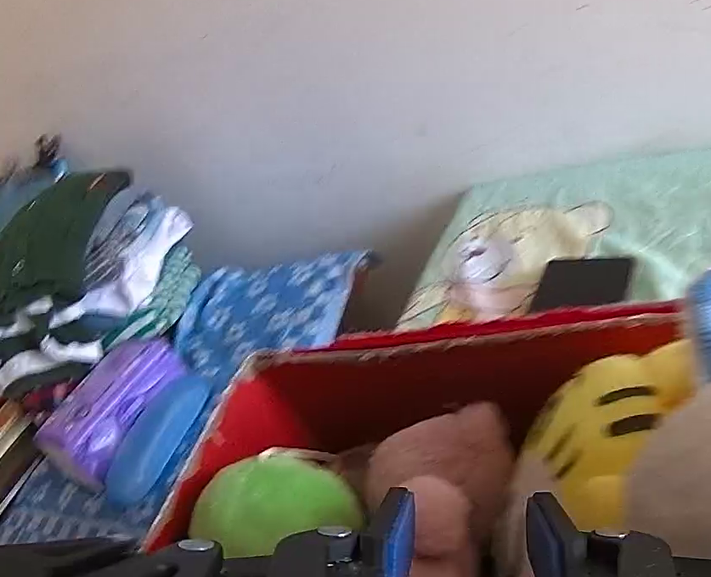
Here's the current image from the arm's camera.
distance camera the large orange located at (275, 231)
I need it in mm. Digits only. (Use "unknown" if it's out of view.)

unknown

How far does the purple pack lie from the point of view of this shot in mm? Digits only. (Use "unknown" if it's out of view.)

555

